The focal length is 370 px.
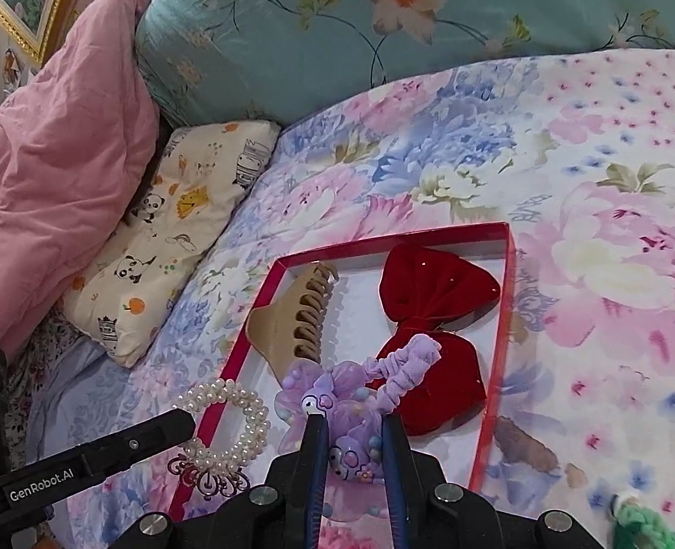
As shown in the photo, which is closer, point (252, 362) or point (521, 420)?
point (521, 420)

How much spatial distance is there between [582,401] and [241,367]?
25.4cm

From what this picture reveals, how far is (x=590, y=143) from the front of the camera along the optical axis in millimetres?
242

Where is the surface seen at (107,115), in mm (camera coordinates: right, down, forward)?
(-377, -279, 477)

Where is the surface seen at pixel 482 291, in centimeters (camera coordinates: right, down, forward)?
(8.7, 0.8, 20.9)

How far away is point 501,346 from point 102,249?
1.953ft

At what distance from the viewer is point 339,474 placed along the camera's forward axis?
0.109 meters

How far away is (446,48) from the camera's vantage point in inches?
13.64

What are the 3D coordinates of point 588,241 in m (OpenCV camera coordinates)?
(0.163, -0.028, 0.199)

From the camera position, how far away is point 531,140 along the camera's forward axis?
28.0cm

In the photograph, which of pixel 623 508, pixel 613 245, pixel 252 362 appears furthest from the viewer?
pixel 252 362

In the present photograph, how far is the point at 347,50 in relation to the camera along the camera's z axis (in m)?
0.403

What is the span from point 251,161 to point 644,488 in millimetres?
595

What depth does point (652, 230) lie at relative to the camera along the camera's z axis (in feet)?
0.582

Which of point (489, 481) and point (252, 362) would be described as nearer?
point (489, 481)

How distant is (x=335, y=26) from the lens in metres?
0.379

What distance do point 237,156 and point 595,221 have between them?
495 millimetres

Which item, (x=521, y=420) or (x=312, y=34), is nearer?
(x=521, y=420)

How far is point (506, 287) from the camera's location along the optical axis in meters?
0.189

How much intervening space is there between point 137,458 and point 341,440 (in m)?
0.112

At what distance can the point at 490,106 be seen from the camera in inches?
12.67

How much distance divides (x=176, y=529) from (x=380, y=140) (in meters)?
0.418

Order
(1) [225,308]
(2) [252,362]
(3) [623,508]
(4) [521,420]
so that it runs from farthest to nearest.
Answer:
(1) [225,308] > (2) [252,362] > (4) [521,420] > (3) [623,508]
